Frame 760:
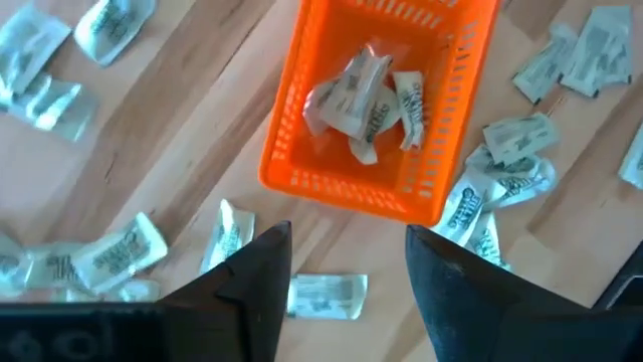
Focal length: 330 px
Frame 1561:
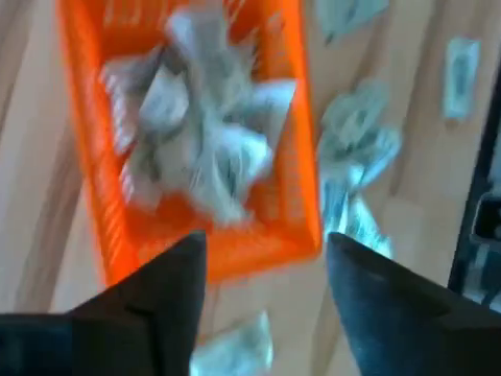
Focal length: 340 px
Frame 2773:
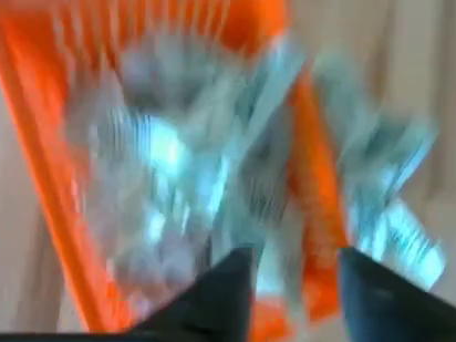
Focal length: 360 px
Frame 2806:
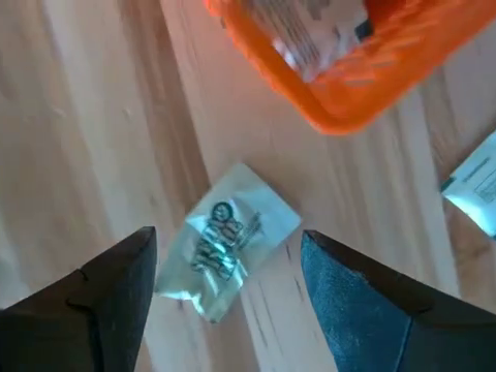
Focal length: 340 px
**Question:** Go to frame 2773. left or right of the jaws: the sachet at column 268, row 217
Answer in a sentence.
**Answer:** To line up with the sachet at column 268, row 217, the gripper must shift left.

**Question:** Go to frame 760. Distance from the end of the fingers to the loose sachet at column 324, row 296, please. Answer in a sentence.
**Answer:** The loose sachet at column 324, row 296 sits 157 mm from the gripper's fingertips.

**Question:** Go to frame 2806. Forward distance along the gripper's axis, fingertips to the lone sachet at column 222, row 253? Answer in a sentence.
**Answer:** Looking down the gripper's axis, the fingertips are behind the lone sachet at column 222, row 253 by 22 mm.

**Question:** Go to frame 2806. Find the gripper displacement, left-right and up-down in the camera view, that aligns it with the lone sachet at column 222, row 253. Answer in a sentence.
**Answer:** Aiming the tool tip at the lone sachet at column 222, row 253 without moving forward requires 3 mm left and 16 mm down.

